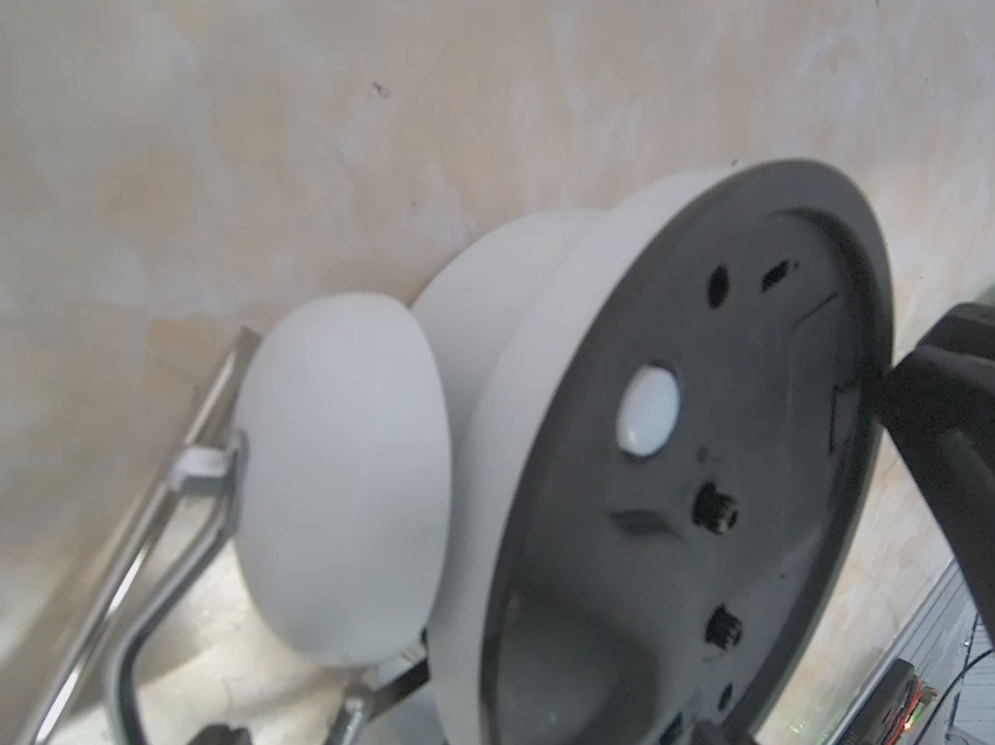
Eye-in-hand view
(1) From the wrist camera's point of view, how high or low is the white bell at <347, 475> relative to the gripper's aim in cm? Round it.
Solution: 5 centimeters up
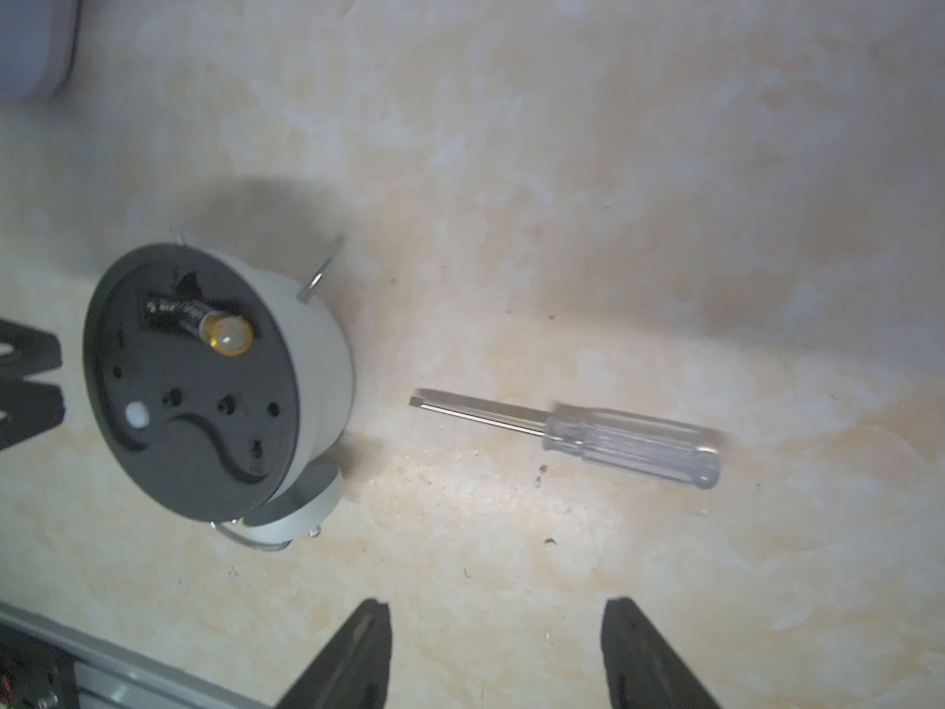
(2) From the wrist camera's point of view, how high or low is the battery at <211, 318> relative to the gripper's aim in cm? Round it.
Solution: 4 centimeters up
